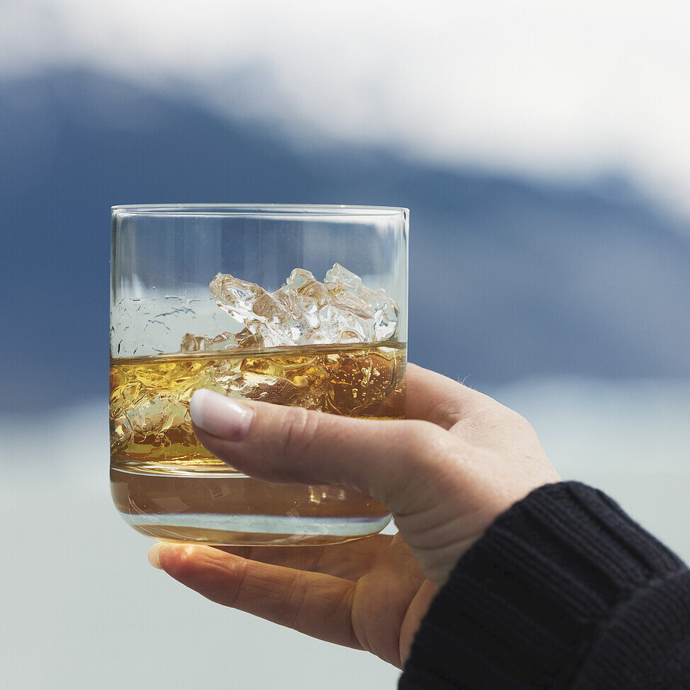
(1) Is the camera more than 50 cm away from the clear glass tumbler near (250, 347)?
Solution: No
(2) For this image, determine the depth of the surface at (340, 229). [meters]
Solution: Close to 0.316 m.
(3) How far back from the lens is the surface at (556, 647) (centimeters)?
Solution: The camera is 28.5 cm from the surface at (556, 647).
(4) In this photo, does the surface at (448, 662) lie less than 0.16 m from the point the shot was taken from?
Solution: No
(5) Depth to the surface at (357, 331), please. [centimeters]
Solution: Estimated at 32.2 cm.
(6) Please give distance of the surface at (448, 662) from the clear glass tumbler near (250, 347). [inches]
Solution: 3.8 in or so.
